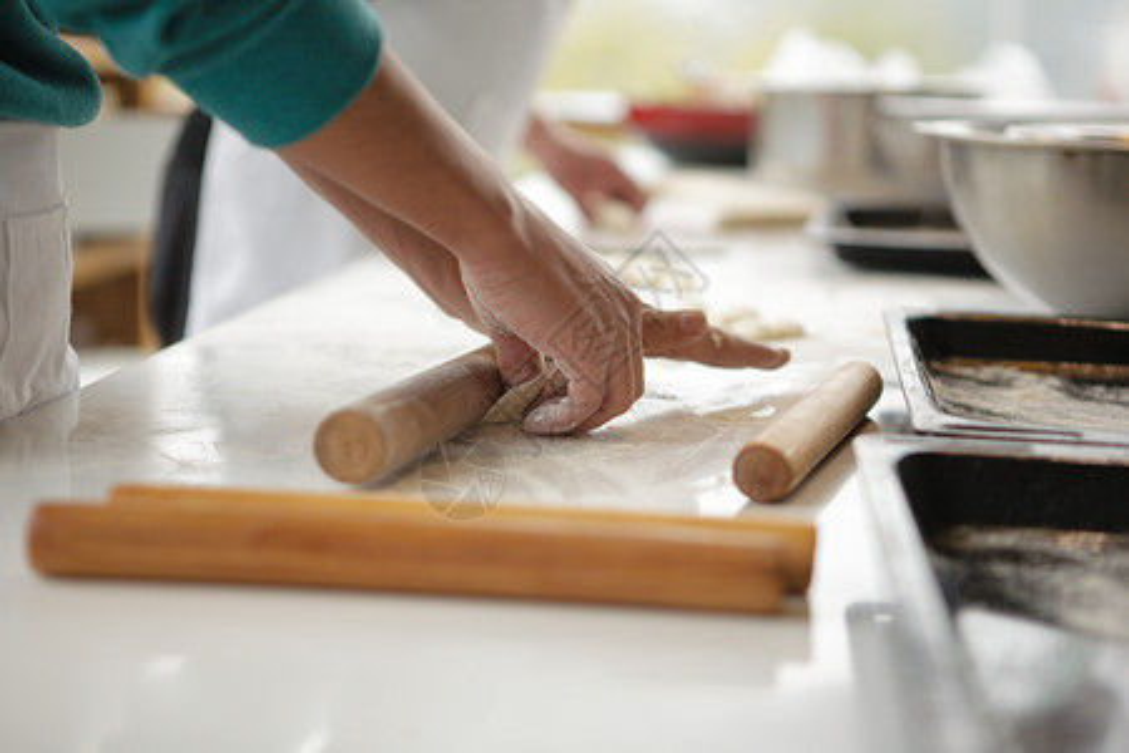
Is the point at [553, 304] farther from the camera than the point at [314, 626]?
Yes
Looking at this photo, what's the depth of the small rolling pin at [412, 553]? Use a full sentence.
The image puts the small rolling pin at [412, 553] at a depth of 99.3 centimetres.
From where this photo was taken, how far away is the point at [1072, 576]? Use a full sentence.
From the lens, the point at [1072, 576] is about 104.3 centimetres away.
